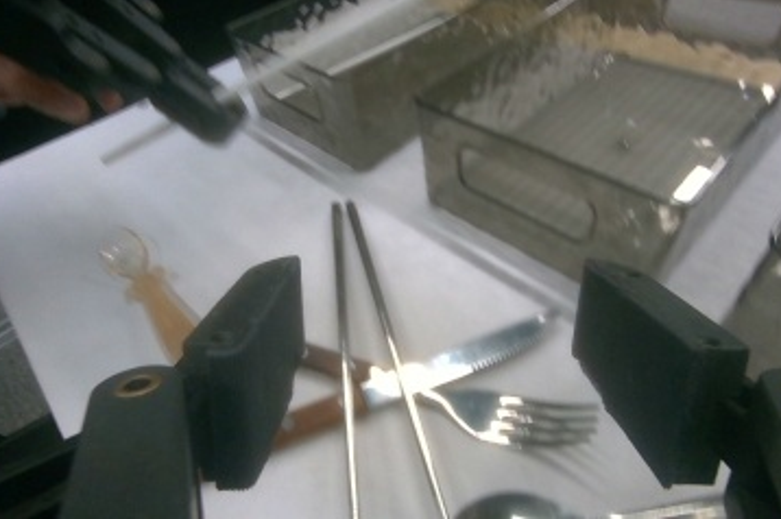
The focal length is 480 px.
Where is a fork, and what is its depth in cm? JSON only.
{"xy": [513, 421], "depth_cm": 21.3}
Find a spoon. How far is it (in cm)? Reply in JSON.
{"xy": [125, 254], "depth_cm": 32.0}
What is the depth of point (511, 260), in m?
0.28
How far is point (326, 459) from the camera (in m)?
0.21
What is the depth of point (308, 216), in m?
0.33
